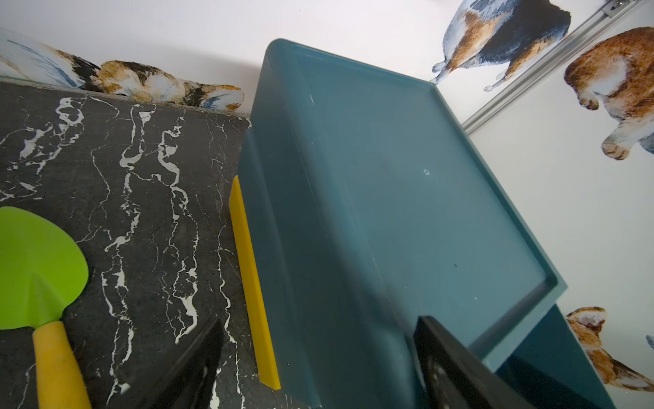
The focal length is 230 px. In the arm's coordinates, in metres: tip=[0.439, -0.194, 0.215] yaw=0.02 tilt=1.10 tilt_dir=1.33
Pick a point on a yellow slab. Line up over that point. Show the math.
Yellow slab: at (269, 377)
Going straight down, the gripper lands at: (237, 346)
Error right in the picture: about 0.023 m
Error up in the picture: about -0.023 m
Picture right, in the arm's axes = (cos(yaw), sin(yaw)) = (cos(0.02), sin(0.02)) = (1.000, 0.020)
Picture up, in the arm's axes = (-sin(yaw), cos(yaw)) = (-0.020, 1.000)
Move = error right * picture right + error up * picture up = 0.023 * (1.000, 0.020) + (-0.023) * (-0.020, 1.000) = (0.023, -0.023) m
Target = tip + move = (0.439, -0.194) + (0.023, -0.023) = (0.462, -0.217) m
Distance to move = sqrt(0.023^2 + (-0.023)^2) = 0.033 m
Lined up before moving (within 0.02 m)? 0.033 >= 0.02, so no
